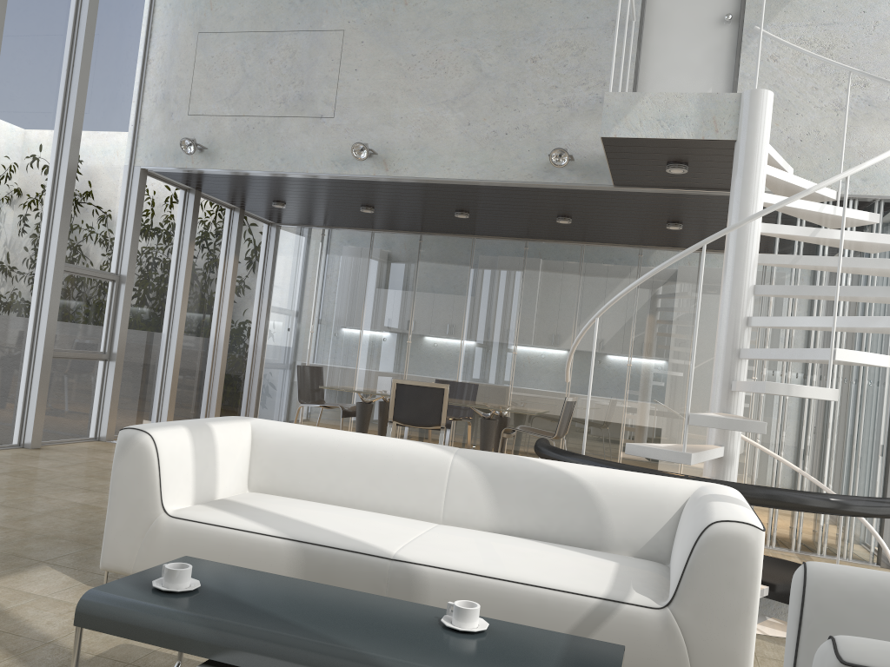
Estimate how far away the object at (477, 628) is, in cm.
215.2
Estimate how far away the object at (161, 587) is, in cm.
221.0
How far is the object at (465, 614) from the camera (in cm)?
215.9
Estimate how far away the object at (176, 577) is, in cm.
221.8
